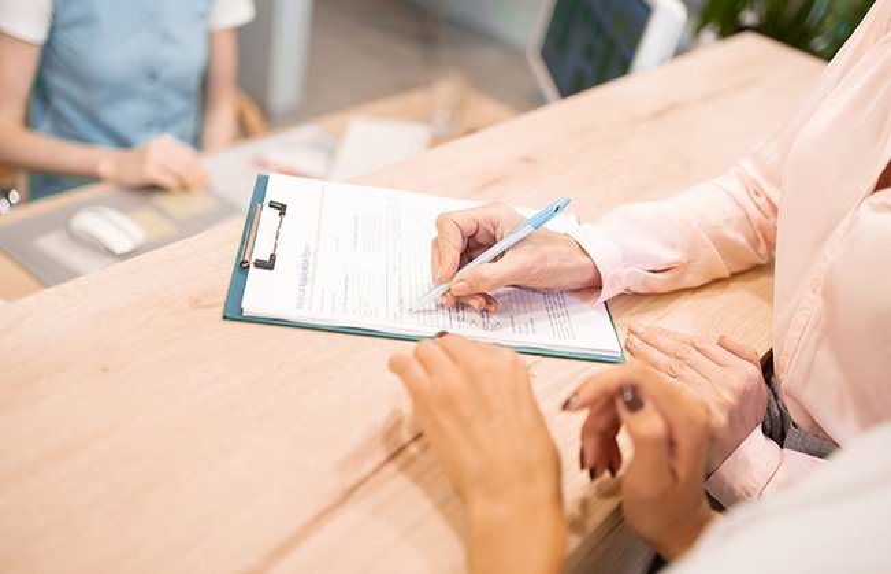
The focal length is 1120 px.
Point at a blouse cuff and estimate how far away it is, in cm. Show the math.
Location: (602, 258)
Edge pixels: (586, 223), (619, 292)
Apparent span = sqrt((619 - 586)**2 + (292 - 223)**2) = 76 px
Physical span ~ 6.0 cm
Depth = focal length * physical span / apparent span = 1120 * 6.0 / 76 = 88.4 cm
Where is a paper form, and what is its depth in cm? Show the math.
Location: (393, 271)
Edge pixels: (259, 233), (615, 337)
Apparent span = sqrt((615 - 259)**2 + (337 - 233)**2) = 371 px
Physical span ~ 27.8 cm
Depth = focal length * physical span / apparent span = 1120 * 27.8 / 371 = 83.9 cm
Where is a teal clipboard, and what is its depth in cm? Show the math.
Location: (242, 280)
Edge pixels: (234, 271), (623, 362)
Apparent span = sqrt((623 - 234)**2 + (362 - 271)**2) = 400 px
Physical span ~ 28.3 cm
Depth = focal length * physical span / apparent span = 1120 * 28.3 / 400 = 79.2 cm
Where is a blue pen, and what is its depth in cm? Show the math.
Location: (498, 248)
Edge pixels: (408, 310), (570, 199)
Apparent span = sqrt((570 - 408)**2 + (310 - 199)**2) = 196 px
Physical span ~ 14.5 cm
Depth = focal length * physical span / apparent span = 1120 * 14.5 / 196 = 82.9 cm
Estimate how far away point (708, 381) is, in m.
0.803
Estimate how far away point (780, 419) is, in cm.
88.7
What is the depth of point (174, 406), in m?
0.715
